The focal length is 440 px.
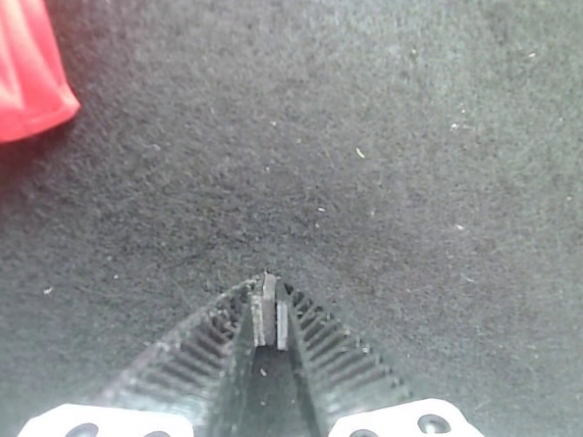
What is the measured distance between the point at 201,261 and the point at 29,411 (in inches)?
2.71

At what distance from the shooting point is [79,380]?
13.8cm

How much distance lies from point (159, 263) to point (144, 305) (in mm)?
14

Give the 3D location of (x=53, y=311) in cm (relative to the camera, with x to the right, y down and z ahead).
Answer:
(-7.2, 2.8, 13.6)

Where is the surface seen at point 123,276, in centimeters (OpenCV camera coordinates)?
(-5.2, 1.8, 13.7)

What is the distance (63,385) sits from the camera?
138 mm

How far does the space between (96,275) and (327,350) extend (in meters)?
0.075

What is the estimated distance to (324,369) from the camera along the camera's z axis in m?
0.103

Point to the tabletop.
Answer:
(422, 133)

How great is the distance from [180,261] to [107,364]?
0.128ft

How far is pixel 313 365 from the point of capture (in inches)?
4.12

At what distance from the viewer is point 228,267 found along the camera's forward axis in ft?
0.458

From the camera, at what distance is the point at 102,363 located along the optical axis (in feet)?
0.455

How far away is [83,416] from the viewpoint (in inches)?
3.35

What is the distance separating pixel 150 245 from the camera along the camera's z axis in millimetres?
137
